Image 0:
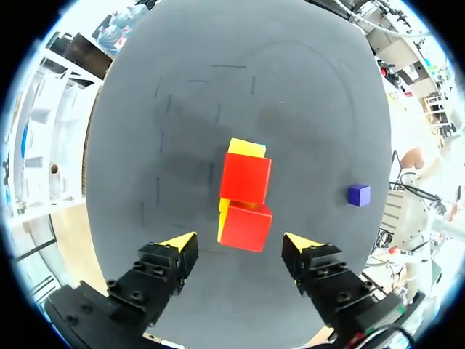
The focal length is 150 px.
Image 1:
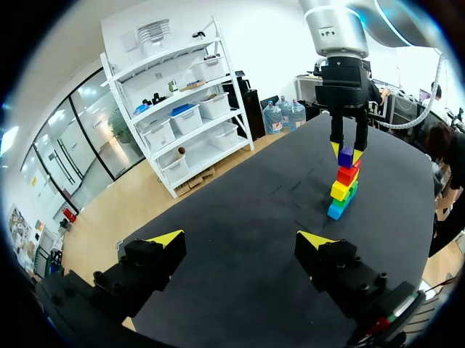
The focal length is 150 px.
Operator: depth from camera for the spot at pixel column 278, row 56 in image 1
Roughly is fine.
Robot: about 1864 mm
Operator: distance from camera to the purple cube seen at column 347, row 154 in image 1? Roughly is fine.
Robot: about 231 mm
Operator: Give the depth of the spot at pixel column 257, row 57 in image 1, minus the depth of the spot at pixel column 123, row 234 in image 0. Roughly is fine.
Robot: 1526 mm
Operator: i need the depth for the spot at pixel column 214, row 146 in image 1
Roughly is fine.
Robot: about 1849 mm
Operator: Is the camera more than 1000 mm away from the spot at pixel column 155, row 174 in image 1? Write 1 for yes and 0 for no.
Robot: 1
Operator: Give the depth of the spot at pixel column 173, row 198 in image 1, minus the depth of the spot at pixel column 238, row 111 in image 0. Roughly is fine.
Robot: 1379 mm
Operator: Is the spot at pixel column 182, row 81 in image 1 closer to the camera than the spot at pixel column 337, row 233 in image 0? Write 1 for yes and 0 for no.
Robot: 0
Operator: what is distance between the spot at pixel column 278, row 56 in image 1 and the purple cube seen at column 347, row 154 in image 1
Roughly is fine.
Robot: about 2558 mm
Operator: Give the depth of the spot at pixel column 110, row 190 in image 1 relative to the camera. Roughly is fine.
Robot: about 2146 mm
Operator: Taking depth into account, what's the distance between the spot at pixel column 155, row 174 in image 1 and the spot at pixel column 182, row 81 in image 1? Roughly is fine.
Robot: about 1406 mm
